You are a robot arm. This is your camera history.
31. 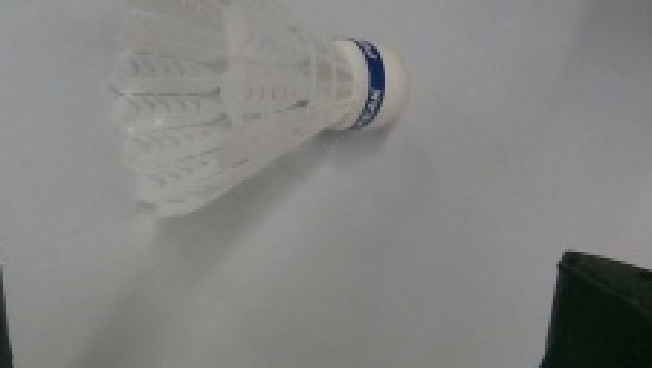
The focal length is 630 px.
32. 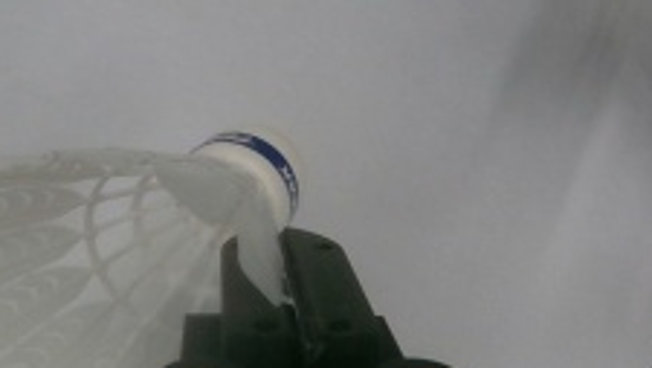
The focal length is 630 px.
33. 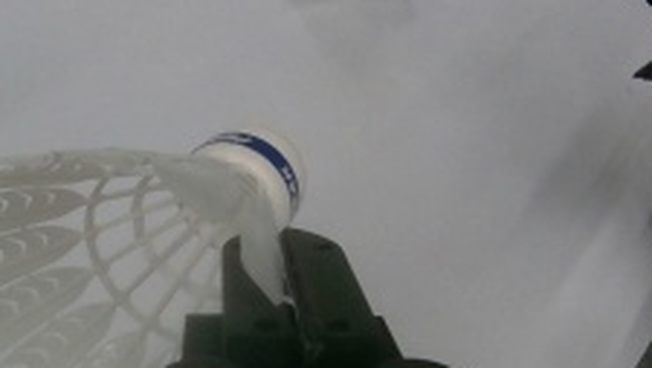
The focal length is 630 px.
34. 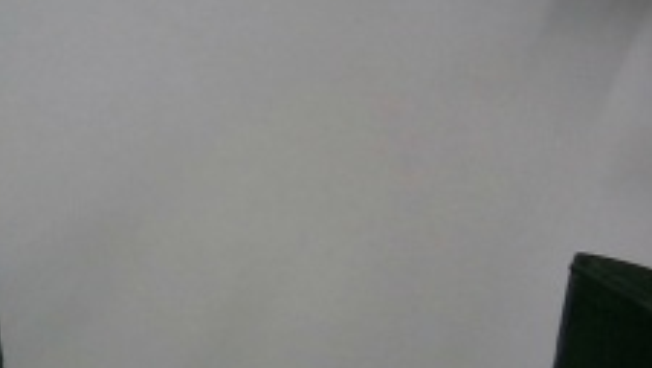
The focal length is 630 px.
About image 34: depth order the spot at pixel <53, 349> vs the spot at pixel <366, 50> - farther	the spot at pixel <366, 50>
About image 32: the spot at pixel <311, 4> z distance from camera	26cm
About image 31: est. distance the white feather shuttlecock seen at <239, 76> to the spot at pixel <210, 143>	5cm
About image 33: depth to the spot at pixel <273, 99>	36cm
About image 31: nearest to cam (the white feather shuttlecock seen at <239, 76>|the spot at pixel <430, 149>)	the white feather shuttlecock seen at <239, 76>
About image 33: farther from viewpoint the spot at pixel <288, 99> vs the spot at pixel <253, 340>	the spot at pixel <288, 99>
